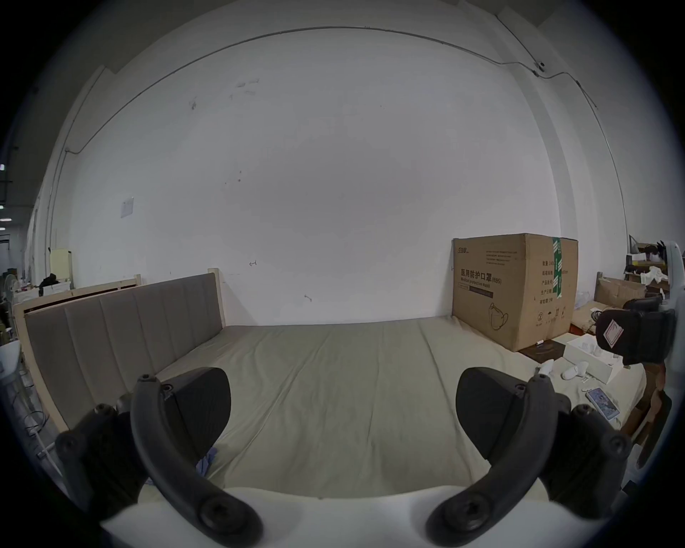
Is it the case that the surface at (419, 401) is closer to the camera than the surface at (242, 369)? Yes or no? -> yes
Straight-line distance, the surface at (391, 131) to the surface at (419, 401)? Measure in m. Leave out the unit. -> 1.443
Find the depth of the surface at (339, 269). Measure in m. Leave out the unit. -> 1.186
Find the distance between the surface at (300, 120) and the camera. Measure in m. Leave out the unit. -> 1.075
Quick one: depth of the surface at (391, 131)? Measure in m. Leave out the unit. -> 1.091
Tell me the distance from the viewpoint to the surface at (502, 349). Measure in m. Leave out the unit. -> 0.669
